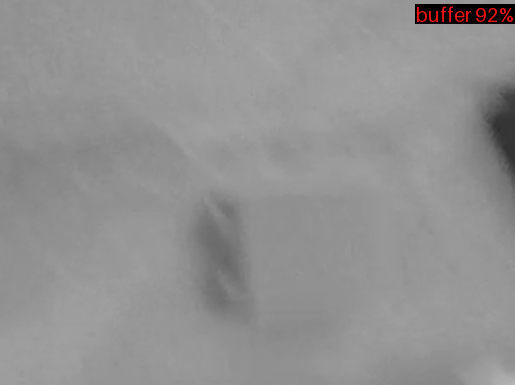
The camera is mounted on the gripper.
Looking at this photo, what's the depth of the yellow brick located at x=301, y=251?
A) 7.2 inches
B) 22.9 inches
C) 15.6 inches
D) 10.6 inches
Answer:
A) 7.2 inches
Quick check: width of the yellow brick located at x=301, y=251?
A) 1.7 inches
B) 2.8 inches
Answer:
A) 1.7 inches
